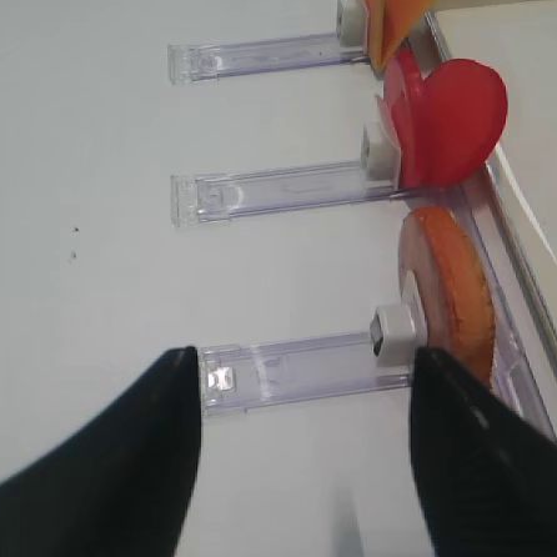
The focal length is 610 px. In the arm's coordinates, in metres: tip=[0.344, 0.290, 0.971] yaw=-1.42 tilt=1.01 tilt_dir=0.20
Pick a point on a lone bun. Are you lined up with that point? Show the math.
Lone bun: at (446, 291)
Where the gripper would land if lowered vertically: (333, 548)
Gap right in the image ≈ 0.052 m
Gap up in the image ≈ 0.079 m
Image right, in the arm's axes = (cos(yaw), sin(yaw)) = (cos(-1.42), sin(-1.42)) = (0.150, -0.989)
Image up, in the arm's axes = (-sin(yaw), cos(yaw)) = (0.989, 0.150)
Move = gap right · image right + gap up · image up = 0.052 · (0.150, -0.989) + 0.079 · (0.989, 0.150) = (0.086, -0.040) m
Goal = tip + move = (0.344, 0.290) + (0.086, -0.040) = (0.430, 0.250) m
Distance to move = √(0.086² + (-0.040)²) = 0.095 m
Lined up (within 0.02 m)? 0.095 ≥ 0.02, so no
